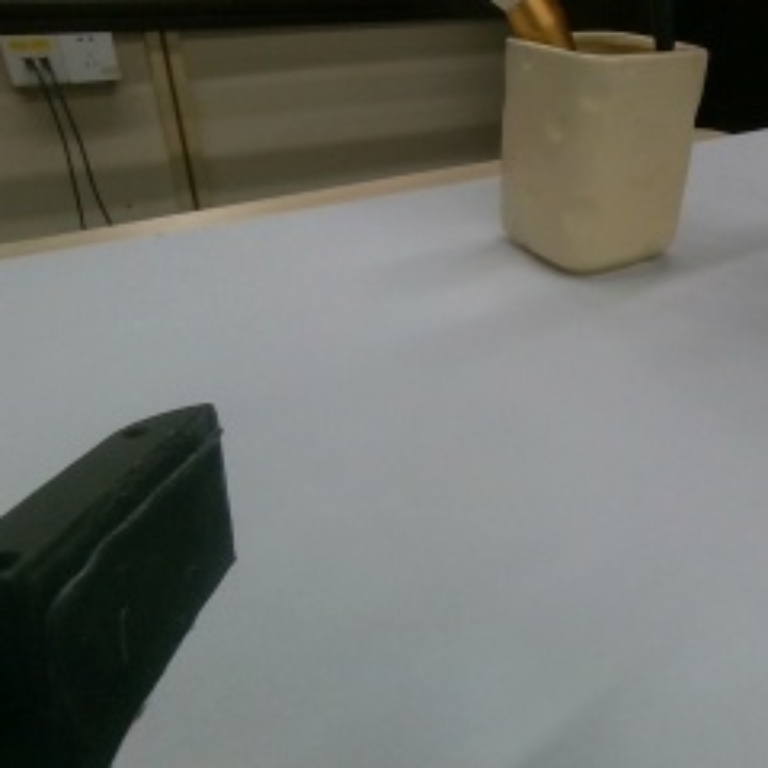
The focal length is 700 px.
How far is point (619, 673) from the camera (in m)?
0.176
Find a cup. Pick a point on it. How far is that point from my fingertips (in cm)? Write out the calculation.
Where the fingertips would meet: pixel (543, 431), depth: about 11.4 cm
Cup: pixel (600, 145), depth: about 32.8 cm
Ahead = object depth - fingertip depth = 32.8 - 11.4 = 21.4 cm
Right of the fingertips: about 4.5 cm
Down from the fingertips: about -12.1 cm
Distance = sqrt(ahead^2 + right^2 + down^2) = sqrt(21.4^2 + 4.5^2 + (-12.1)^2) = 25.0 cm
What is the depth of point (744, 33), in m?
1.229
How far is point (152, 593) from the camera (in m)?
0.073
